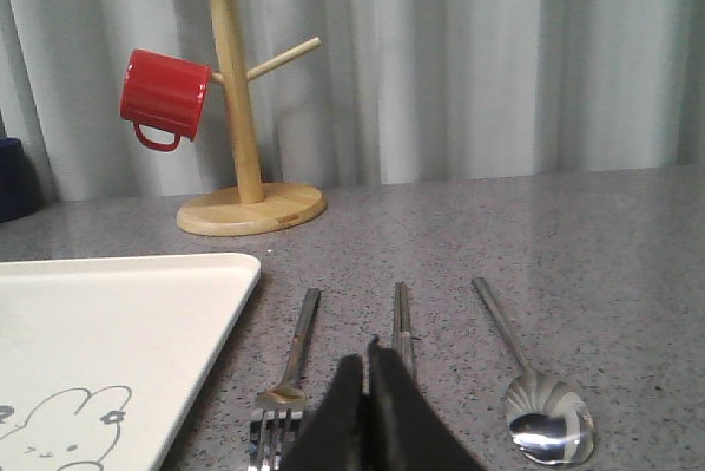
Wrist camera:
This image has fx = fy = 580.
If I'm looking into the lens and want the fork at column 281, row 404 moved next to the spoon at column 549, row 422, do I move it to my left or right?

left

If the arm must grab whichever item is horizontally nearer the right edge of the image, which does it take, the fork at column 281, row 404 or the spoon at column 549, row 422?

the spoon

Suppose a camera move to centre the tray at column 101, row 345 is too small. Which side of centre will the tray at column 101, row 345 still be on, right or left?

left

